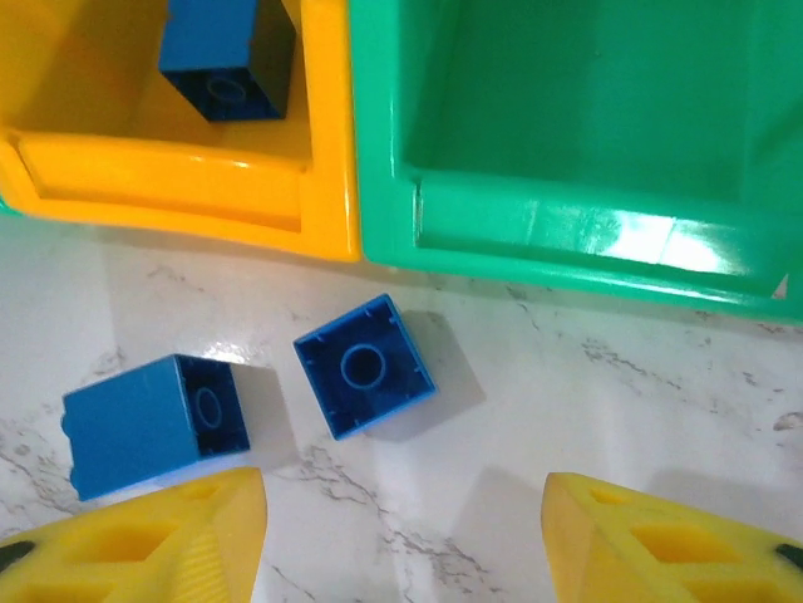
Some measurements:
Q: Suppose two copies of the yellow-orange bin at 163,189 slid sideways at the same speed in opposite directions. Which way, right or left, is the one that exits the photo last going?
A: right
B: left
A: A
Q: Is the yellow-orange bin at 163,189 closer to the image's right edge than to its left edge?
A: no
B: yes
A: A
